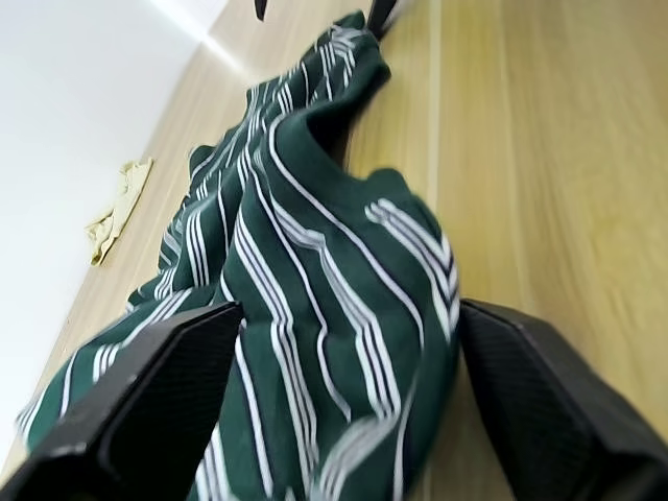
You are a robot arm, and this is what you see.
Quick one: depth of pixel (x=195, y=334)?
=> 0.072 meters
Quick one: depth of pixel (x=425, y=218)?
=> 0.118 meters
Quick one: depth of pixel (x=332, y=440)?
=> 0.106 meters
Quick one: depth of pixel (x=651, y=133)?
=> 0.093 meters
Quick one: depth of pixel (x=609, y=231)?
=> 0.092 meters
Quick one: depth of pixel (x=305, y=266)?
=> 0.144 meters
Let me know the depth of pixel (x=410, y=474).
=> 0.090 meters
